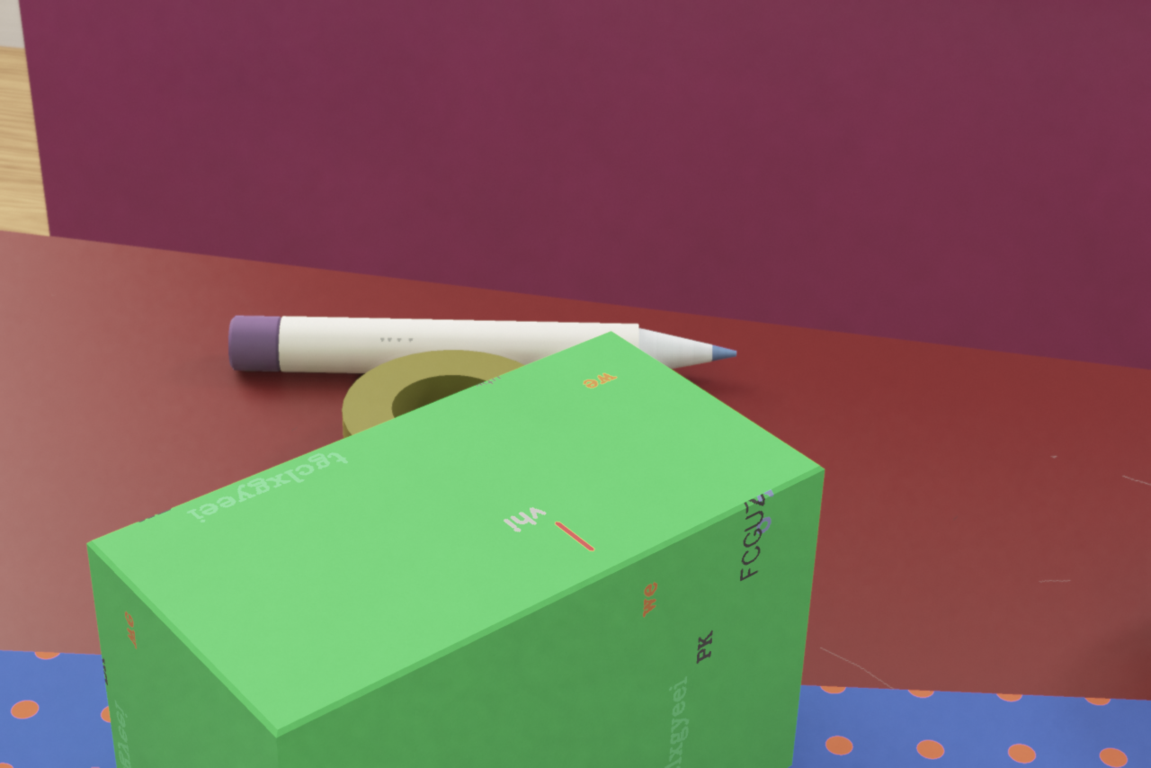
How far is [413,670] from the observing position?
1.150ft

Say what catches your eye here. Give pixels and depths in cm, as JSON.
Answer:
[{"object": "box", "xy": [479, 589], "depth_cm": 36.9}]

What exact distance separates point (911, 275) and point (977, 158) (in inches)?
2.41

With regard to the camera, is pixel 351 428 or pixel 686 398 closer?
pixel 686 398

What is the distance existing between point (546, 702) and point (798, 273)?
510 millimetres

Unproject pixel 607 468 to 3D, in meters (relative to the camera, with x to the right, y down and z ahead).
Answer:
(0.006, 0.017, 0.402)

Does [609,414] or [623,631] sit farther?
[609,414]

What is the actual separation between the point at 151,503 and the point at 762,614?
19.2cm

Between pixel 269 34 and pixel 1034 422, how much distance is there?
0.42 m

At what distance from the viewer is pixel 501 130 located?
0.86m

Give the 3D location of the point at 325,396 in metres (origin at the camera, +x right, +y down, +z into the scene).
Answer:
(-0.071, 0.003, 0.577)

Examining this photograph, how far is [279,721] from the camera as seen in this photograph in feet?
1.11

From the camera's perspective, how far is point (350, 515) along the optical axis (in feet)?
1.27

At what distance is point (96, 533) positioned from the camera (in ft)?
1.71

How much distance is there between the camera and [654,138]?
0.85 metres

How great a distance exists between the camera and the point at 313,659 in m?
0.35

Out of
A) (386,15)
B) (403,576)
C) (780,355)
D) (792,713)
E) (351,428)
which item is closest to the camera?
(403,576)

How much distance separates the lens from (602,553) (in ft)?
1.24
